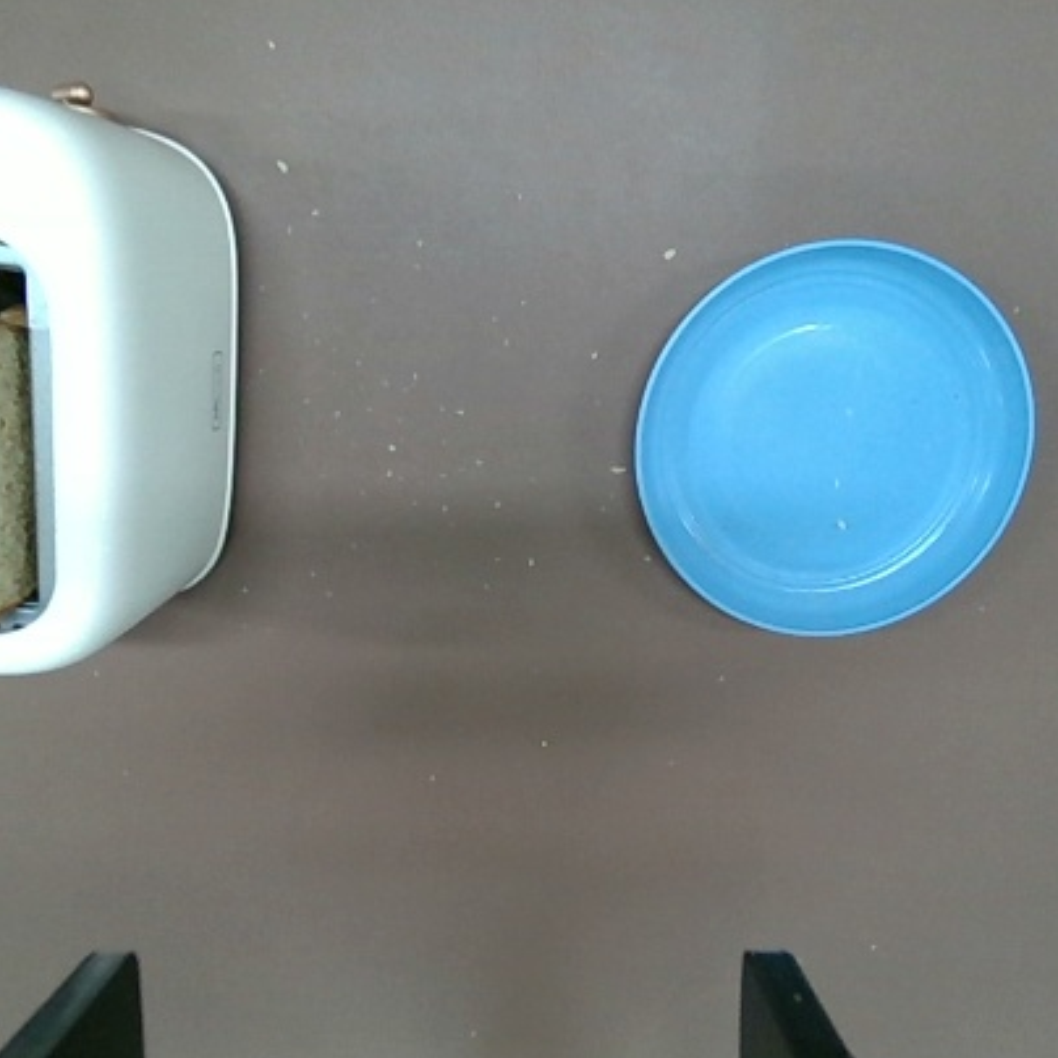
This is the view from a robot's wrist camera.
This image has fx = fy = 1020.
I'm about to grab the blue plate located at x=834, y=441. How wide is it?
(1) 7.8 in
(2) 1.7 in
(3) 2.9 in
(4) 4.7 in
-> 1
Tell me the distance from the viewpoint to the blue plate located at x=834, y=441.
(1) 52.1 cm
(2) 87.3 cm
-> 1
